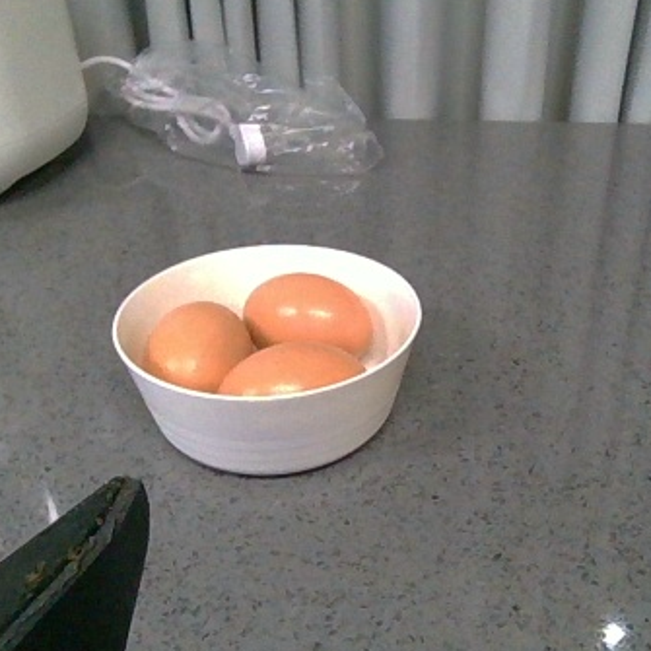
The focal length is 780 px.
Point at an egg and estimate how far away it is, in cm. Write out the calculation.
Location: (311, 313)
Endpoints: (246, 305), (373, 320)
Span in the image = √((373 - 246)² + (320 - 305)²) = 128 px
True span ≈ 5.6 cm
Distance from the camera = focal length · true span / span in the image = 780 · 5.6 / 128 = 34.1 cm
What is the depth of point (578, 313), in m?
0.403
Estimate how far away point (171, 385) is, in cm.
29.2
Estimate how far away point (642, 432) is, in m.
0.318
